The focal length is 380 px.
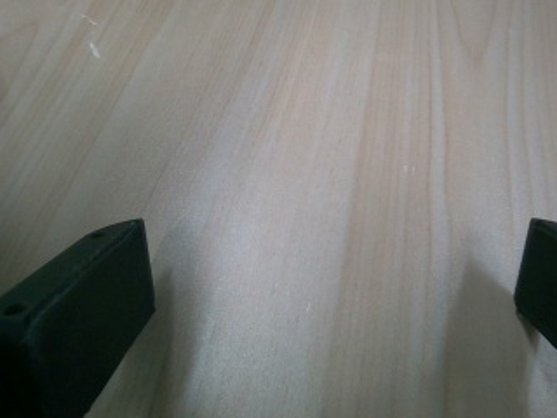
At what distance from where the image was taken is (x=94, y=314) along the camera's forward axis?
0.068 m

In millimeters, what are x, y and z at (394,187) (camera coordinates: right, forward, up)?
(35, 112, 7)

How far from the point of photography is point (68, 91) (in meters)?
0.133

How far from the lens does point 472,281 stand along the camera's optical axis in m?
0.098

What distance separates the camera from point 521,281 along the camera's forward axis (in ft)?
0.288

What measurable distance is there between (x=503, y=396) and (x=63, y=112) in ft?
0.500

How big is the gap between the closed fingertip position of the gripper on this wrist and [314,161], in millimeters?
22

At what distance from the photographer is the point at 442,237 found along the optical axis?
0.104 meters

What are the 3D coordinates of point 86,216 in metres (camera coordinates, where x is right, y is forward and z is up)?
(-0.055, 0.111, -0.002)

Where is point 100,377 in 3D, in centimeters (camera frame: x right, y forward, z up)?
(-3.2, 6.9, -3.0)

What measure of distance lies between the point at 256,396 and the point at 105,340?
1.47 inches

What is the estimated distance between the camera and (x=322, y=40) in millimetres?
141

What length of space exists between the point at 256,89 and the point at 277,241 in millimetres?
57

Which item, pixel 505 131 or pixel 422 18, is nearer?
pixel 505 131

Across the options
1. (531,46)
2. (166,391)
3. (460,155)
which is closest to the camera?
(166,391)

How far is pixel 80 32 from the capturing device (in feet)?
0.480

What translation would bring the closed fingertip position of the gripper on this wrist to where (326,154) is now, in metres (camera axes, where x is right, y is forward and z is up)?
(0.000, 0.006, 0.024)

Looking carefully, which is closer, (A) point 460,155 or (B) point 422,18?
(A) point 460,155

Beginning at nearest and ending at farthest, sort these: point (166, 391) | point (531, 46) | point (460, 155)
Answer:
1. point (166, 391)
2. point (460, 155)
3. point (531, 46)

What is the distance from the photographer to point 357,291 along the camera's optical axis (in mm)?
98

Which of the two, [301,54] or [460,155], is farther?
[301,54]

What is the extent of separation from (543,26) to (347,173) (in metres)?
0.106

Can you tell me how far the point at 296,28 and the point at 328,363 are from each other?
11.9cm

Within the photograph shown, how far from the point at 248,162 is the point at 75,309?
0.067 m

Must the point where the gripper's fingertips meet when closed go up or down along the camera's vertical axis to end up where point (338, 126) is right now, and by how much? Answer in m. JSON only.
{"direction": "up", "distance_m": 0.033}

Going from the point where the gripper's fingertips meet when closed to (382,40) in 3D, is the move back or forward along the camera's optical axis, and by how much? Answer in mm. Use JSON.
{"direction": "forward", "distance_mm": 28}

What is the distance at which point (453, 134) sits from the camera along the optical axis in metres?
0.120
